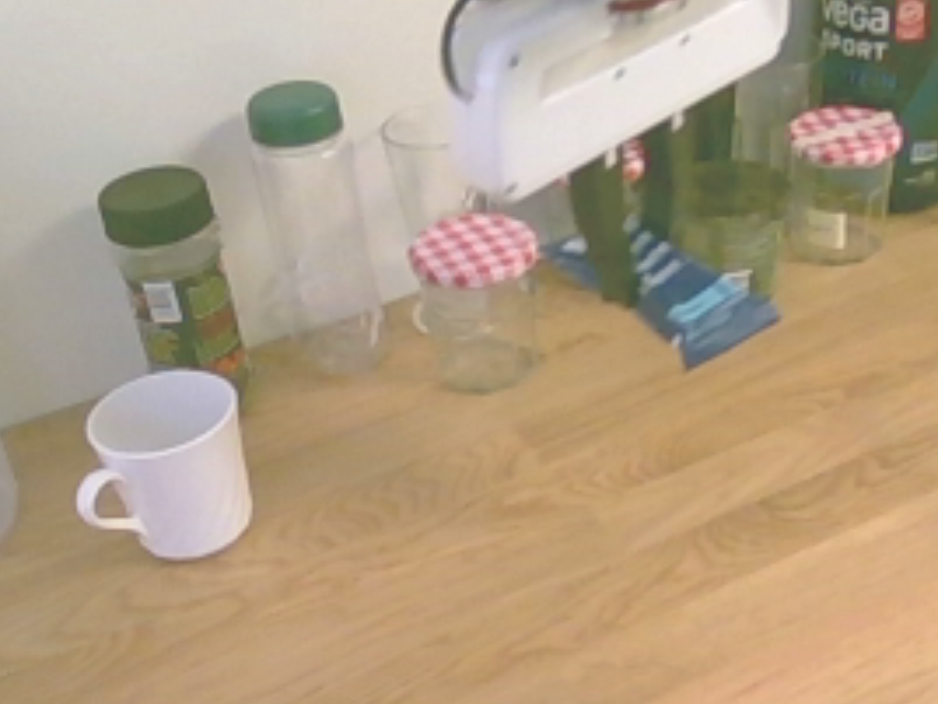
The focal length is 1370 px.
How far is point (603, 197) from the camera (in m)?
0.67
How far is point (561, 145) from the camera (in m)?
0.62
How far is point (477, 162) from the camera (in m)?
0.60
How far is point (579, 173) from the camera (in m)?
0.67
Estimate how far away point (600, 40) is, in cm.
61.5
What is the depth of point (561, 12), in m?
0.59
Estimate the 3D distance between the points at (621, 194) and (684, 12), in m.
0.09
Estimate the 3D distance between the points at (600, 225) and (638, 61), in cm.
8.6
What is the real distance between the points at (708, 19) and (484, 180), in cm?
14.4
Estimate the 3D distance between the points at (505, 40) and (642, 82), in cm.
9.0
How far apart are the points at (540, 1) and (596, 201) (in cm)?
11.0
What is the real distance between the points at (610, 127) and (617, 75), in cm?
2.4
